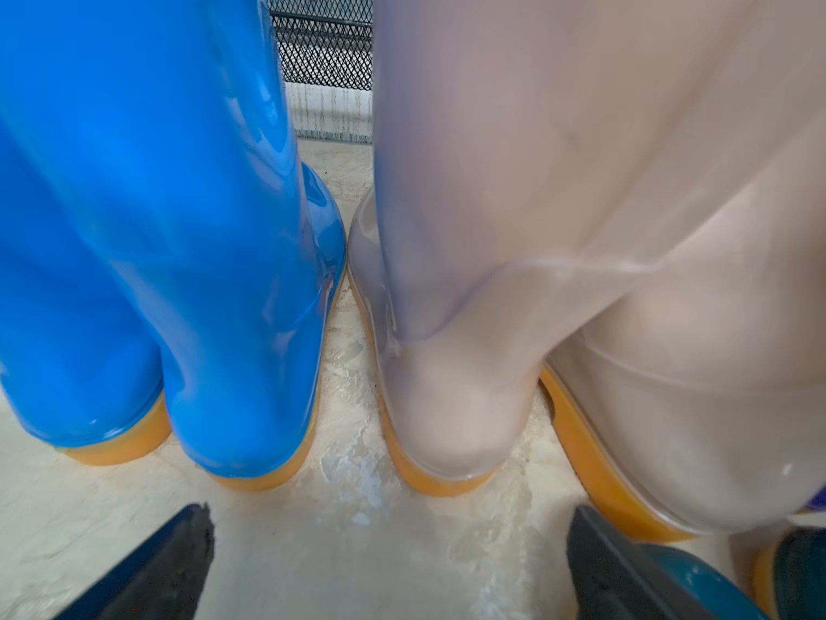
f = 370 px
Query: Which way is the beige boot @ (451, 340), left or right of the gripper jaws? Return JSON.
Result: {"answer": "right"}
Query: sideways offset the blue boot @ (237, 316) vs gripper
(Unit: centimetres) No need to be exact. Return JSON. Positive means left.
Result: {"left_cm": 5}
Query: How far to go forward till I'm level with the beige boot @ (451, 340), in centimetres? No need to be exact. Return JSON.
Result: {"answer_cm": 4}
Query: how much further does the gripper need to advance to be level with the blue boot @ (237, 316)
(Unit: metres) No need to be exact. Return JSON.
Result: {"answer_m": 0.04}
